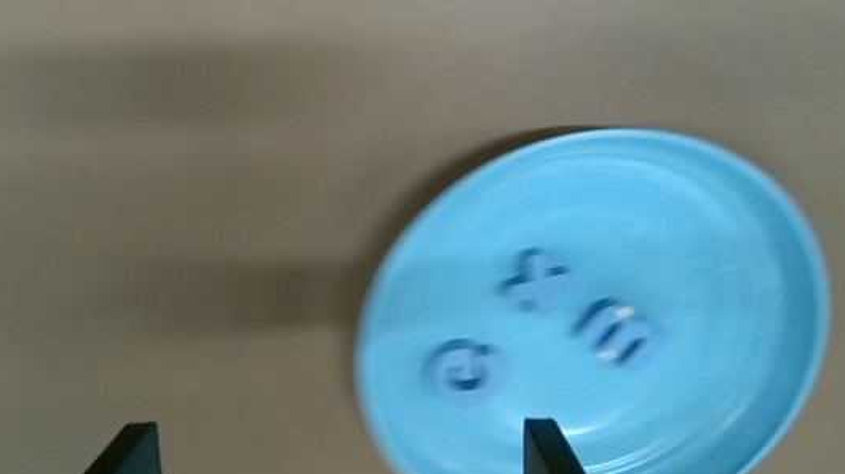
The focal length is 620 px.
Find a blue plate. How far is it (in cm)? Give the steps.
Position in the image: (730, 237)
Endpoints: (355, 366), (829, 293)
Size in the image = sqrt((829 - 355)^2 + (366 - 293)^2) = 480 px
Physical size: about 19.9 cm
Distance = focal length * physical size / size in the image = 620 * 19.9 / 480 = 25.7 cm
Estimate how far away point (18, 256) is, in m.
0.262
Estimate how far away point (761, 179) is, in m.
0.239
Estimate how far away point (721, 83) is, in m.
0.253
